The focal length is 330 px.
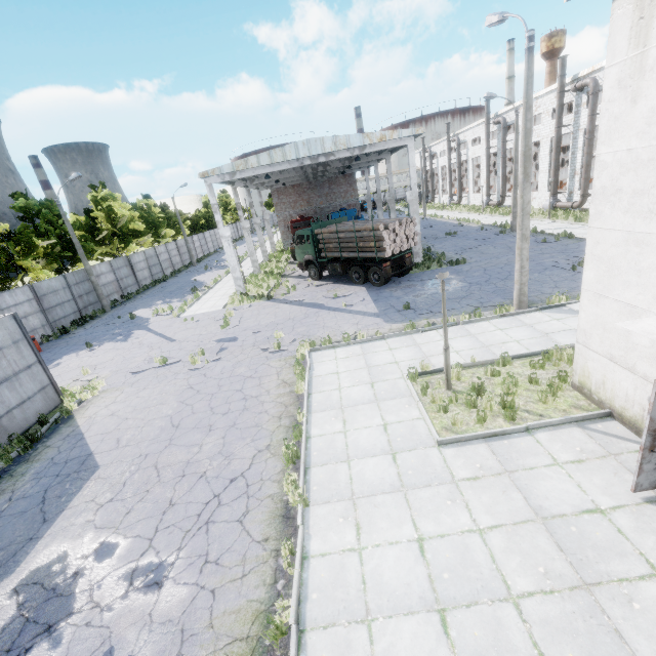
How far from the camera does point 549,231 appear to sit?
25234 mm

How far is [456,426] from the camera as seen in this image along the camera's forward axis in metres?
7.73

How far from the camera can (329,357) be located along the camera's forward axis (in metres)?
12.3

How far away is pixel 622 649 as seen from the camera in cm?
387

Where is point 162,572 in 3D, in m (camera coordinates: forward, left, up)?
(5.76, 2.91, -4.29)

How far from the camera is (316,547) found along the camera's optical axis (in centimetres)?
566

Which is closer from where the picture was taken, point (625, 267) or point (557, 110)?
point (625, 267)

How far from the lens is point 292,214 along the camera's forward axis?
41.5 meters

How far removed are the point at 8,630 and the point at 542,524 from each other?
8845mm

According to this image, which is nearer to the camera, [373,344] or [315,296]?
[373,344]

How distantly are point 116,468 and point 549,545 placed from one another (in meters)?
9.61

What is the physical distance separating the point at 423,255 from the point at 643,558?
20698mm

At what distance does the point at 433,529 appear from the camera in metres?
5.59

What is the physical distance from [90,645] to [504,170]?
164 feet

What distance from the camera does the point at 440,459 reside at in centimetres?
693

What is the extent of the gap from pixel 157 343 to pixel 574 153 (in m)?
38.7

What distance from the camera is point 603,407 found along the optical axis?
7.34 metres

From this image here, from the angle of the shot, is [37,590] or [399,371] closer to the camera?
[37,590]

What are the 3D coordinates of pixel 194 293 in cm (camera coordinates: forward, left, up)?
(2581, 1053, 270)

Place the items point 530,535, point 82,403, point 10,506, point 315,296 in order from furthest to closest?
point 315,296 > point 82,403 > point 10,506 > point 530,535

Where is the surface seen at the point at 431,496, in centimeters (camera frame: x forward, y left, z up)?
(617, -194, -317)

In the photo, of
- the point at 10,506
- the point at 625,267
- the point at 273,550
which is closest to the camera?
the point at 273,550

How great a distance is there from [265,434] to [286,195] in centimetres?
3739
